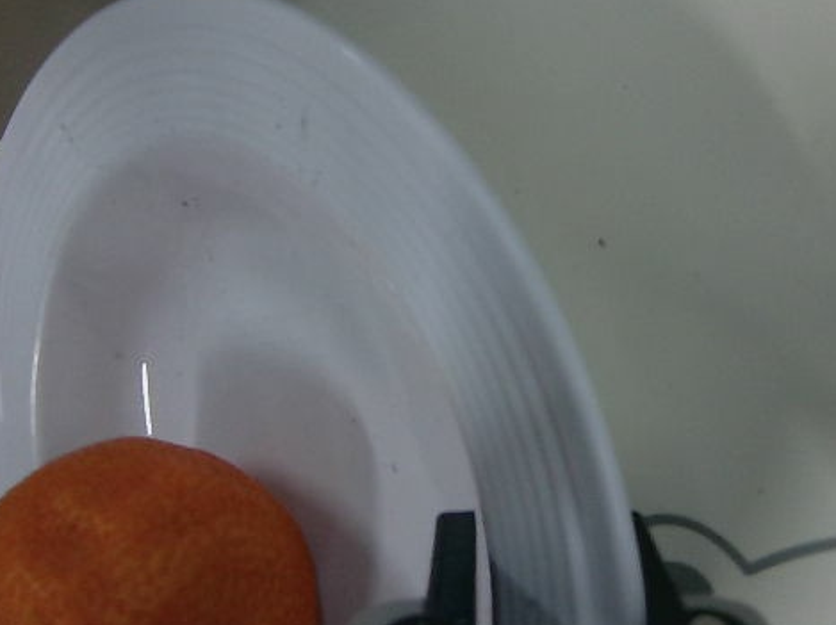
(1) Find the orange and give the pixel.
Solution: x=132, y=567
